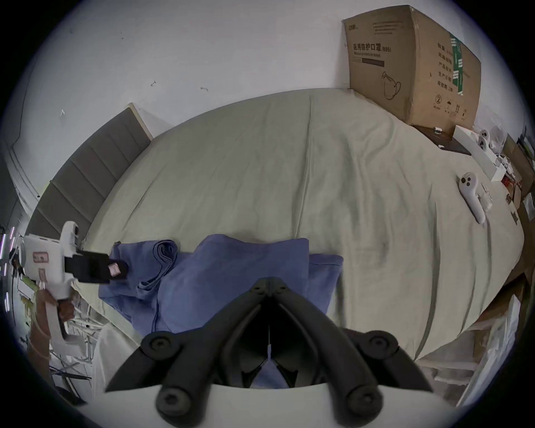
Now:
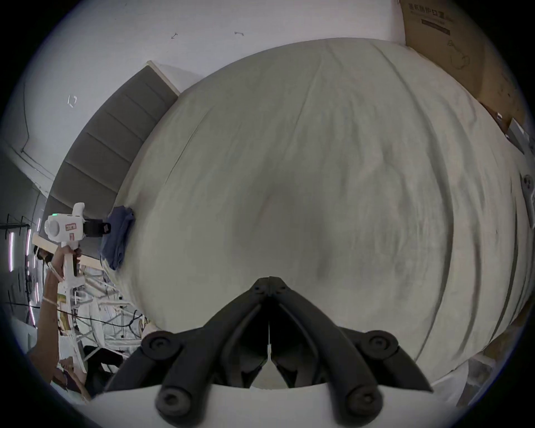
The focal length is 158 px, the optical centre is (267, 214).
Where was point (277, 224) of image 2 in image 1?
[178, 249]
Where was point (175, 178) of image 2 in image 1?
[134, 218]
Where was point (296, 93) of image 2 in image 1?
[218, 157]
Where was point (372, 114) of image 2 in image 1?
[258, 170]
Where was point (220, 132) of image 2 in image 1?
[165, 187]
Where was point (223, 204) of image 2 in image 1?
[156, 237]
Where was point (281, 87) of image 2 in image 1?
[211, 151]
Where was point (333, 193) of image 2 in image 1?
[209, 230]
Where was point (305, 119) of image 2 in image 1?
[212, 180]
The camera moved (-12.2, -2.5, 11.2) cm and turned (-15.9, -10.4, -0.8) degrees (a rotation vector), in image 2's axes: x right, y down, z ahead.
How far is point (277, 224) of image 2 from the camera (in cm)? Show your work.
Same point in image 1: (178, 249)
Lens distortion: too large to triangulate
Depth ≈ 17.2 cm
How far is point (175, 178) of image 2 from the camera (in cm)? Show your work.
Same point in image 1: (134, 218)
Lens distortion: too large to triangulate
Depth ≈ 29.2 cm
